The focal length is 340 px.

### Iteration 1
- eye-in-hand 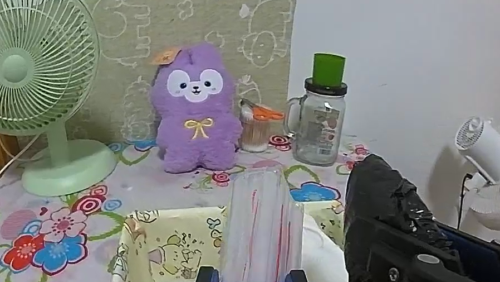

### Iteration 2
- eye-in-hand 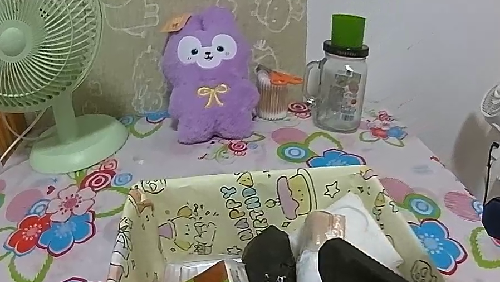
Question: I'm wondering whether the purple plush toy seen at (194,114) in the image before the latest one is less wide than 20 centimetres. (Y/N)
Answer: Y

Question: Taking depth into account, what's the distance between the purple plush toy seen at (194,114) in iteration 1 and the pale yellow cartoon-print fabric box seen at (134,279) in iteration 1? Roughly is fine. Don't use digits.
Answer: thirty-three centimetres

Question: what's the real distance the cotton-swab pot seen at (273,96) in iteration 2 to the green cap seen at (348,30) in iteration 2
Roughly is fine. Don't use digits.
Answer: seventeen centimetres

